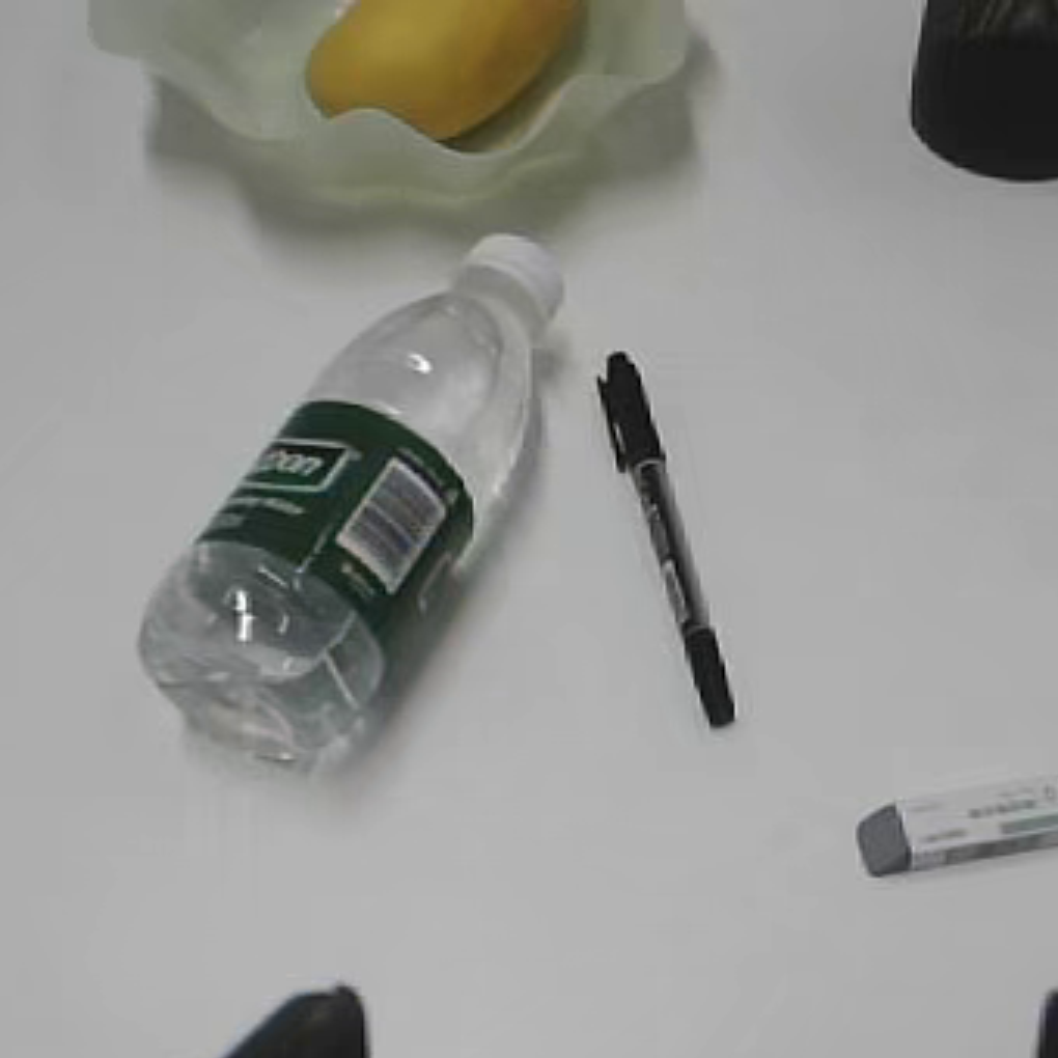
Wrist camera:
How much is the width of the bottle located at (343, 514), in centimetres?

6.3 cm

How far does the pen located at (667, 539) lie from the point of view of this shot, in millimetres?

439 mm

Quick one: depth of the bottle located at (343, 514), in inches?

15.0 in

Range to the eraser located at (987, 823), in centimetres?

38.6 cm

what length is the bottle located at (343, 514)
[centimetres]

17.6 cm

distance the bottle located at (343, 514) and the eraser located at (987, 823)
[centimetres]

17.9 cm

